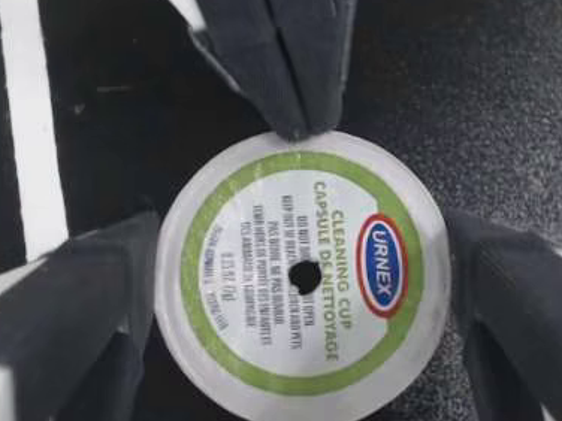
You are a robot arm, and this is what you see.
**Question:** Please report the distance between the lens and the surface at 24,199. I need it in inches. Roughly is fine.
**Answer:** 8 in

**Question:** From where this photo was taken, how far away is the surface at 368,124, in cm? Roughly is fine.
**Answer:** 19 cm

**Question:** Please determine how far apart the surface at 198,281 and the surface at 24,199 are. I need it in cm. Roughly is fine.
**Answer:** 7 cm

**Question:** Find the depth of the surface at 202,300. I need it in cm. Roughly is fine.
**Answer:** 13 cm

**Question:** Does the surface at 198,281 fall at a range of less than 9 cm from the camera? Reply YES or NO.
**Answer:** NO

